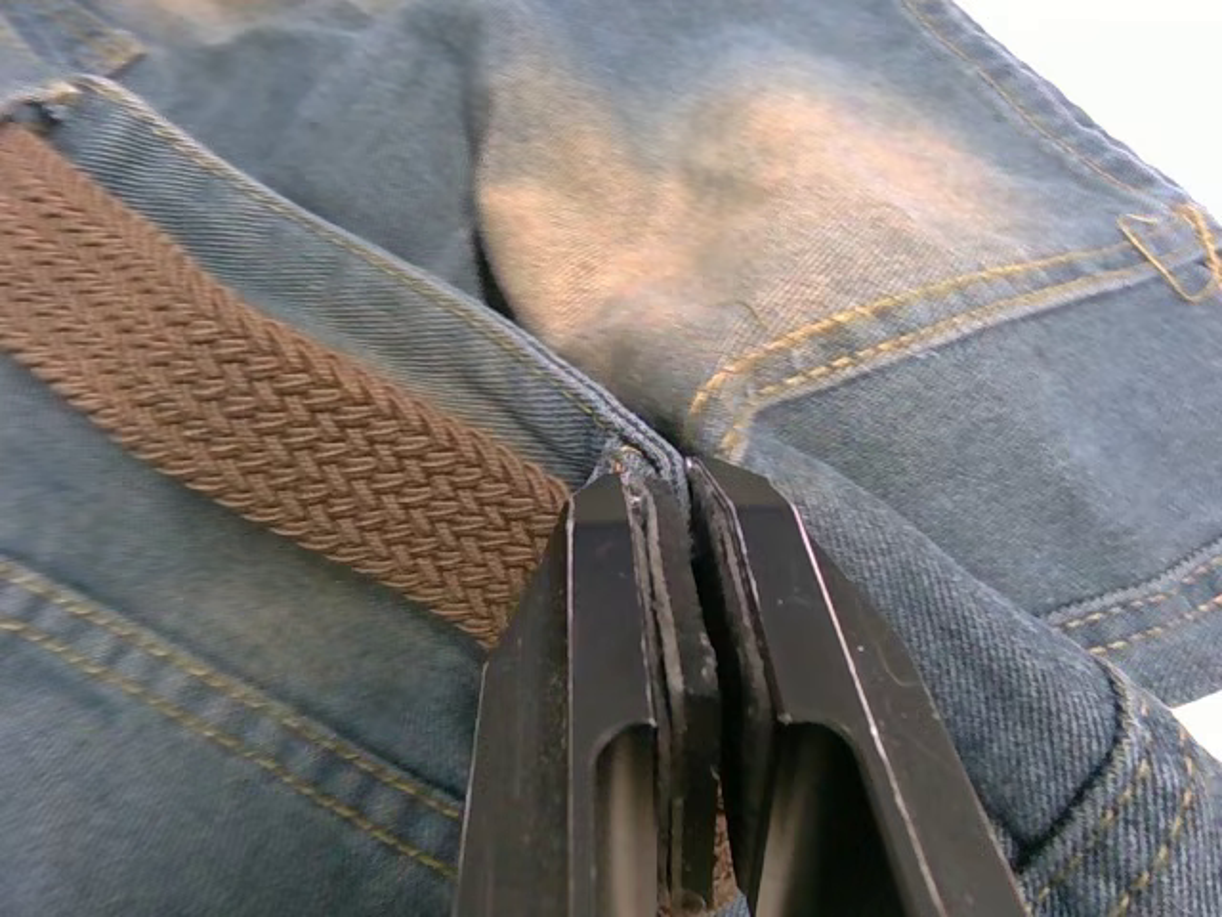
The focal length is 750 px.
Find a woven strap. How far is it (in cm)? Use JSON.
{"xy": [226, 400], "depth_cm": 9.7}
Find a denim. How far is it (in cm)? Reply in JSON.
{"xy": [829, 243], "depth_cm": 11.7}
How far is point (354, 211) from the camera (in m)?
0.132
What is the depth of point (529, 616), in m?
0.064
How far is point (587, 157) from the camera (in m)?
0.136
